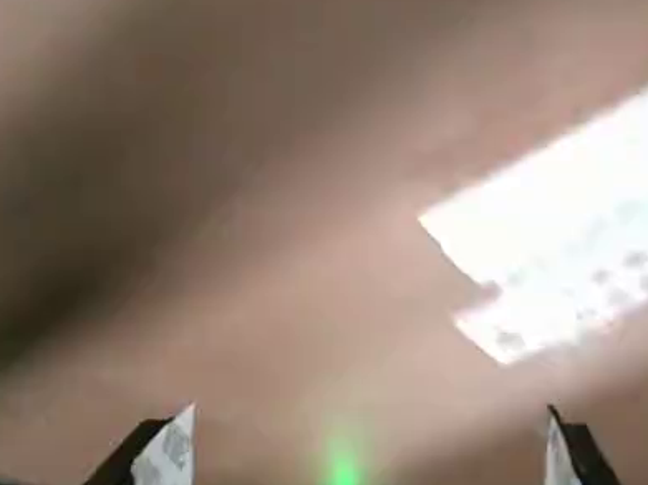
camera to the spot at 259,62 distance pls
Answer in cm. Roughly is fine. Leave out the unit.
35
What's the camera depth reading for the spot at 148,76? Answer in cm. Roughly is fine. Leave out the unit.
36
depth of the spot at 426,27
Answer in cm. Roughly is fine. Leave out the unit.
33
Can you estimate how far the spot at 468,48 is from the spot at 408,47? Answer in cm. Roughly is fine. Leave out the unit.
3
